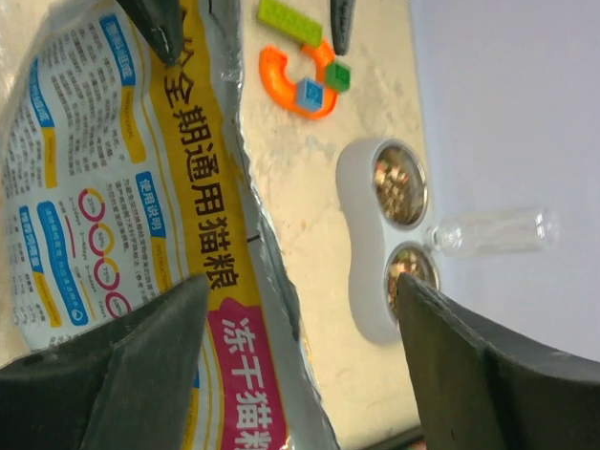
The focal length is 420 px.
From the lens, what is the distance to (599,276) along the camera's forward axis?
1.903ft

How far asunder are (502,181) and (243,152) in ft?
2.07

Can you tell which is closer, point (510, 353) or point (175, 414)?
point (510, 353)

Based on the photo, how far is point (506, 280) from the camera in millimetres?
669

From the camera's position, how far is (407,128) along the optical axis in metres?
0.72

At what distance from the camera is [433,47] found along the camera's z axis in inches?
30.25

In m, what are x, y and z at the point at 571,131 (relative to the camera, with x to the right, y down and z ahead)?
(0.404, -0.139, 0.609)

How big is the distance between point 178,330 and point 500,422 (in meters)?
0.08

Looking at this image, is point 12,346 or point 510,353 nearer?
point 510,353

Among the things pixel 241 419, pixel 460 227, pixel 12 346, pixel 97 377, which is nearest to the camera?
pixel 97 377

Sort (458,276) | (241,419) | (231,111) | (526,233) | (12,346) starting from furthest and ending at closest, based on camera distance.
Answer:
(458,276), (526,233), (12,346), (241,419), (231,111)

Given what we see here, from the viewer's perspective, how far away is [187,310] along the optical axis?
0.12 m

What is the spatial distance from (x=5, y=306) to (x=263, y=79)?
36.8 centimetres

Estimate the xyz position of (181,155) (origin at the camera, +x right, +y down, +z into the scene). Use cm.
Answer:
(-5.1, -3.0, 17.8)

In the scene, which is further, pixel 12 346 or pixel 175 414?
pixel 12 346

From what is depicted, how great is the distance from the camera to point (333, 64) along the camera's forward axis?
1.861ft

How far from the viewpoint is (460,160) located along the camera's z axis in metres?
0.73

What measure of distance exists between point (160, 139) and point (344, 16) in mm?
95

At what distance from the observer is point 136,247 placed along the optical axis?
203 millimetres

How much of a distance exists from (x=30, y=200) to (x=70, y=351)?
0.19 meters

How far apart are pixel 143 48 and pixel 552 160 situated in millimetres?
635

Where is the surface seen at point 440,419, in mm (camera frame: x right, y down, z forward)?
(35, 49, 101)

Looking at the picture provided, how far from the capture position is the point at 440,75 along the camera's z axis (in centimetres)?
75.7
